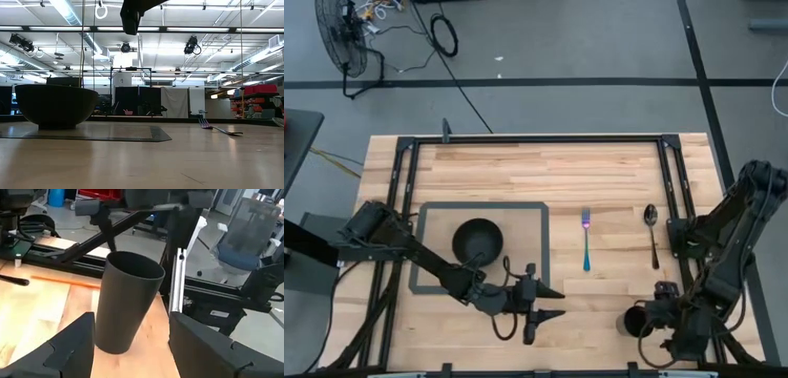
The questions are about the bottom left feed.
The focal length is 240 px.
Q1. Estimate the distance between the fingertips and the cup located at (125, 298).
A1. ~17.5 cm

